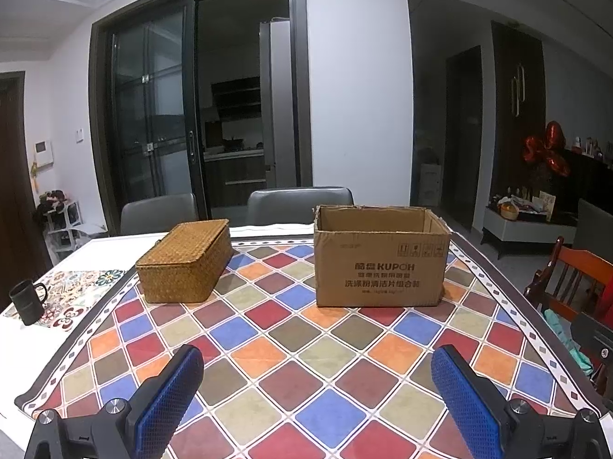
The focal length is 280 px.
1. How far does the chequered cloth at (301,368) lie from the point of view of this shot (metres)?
Depth: 0.390 metres.
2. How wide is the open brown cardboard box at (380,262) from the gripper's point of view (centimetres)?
22.7 centimetres, roughly.
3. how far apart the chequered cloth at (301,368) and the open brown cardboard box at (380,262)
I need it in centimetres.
About 21.3 centimetres.
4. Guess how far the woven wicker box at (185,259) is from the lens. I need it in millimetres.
511 millimetres.
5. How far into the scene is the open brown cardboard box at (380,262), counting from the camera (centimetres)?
Estimated at 46.4 centimetres.
